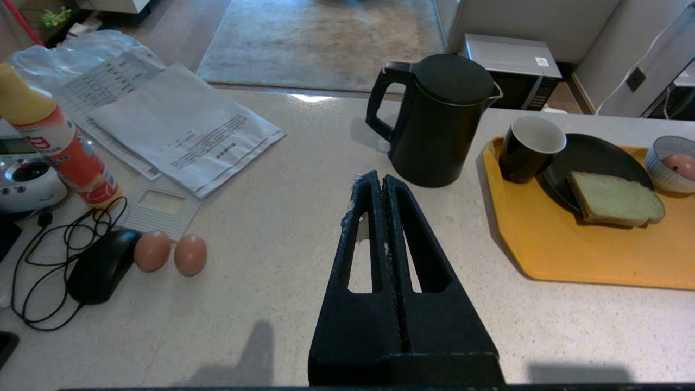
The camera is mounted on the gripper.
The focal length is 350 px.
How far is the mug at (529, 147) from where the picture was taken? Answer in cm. Roughly 57.6 centimeters.
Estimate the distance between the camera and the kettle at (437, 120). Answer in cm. Close to 52.5 centimeters.
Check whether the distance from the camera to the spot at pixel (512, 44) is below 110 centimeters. no
